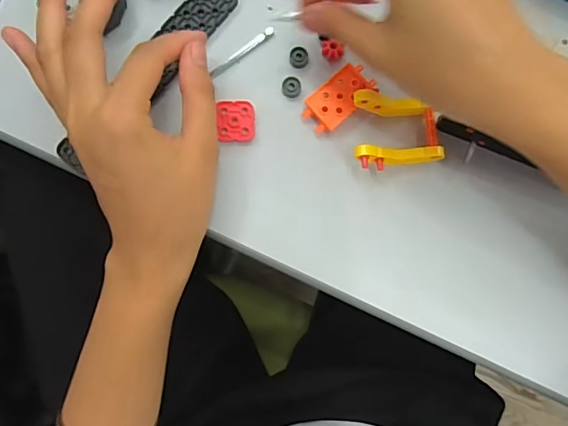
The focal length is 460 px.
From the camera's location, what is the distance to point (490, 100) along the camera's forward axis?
201mm

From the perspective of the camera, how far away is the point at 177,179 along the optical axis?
25.5 cm

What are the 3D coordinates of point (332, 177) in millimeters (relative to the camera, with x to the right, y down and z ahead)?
(32, -23, 299)

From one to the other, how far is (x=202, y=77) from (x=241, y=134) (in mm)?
44

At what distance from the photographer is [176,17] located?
1.001 ft

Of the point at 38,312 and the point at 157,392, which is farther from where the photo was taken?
the point at 38,312

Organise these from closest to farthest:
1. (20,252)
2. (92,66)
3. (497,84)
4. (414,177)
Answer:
(497,84) → (92,66) → (414,177) → (20,252)

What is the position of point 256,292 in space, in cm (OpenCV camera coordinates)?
(-3.2, 9.8, 58.0)

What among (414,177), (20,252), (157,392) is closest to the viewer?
(414,177)

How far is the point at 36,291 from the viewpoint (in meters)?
0.382

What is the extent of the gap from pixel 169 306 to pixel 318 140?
140 millimetres

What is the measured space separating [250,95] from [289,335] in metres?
0.358

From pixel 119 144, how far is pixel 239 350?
1.003 ft

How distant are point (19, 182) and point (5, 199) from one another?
15 millimetres

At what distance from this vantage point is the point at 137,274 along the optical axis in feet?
0.883

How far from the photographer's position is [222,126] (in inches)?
11.81

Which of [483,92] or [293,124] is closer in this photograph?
[483,92]

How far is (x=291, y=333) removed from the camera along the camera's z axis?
579 millimetres

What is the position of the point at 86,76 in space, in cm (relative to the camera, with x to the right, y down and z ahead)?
(-10.0, -7.0, 24.8)

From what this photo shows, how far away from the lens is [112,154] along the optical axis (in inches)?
9.49

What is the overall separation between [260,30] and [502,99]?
0.554ft

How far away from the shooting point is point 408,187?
11.65 inches

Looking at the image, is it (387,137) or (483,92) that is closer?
(483,92)
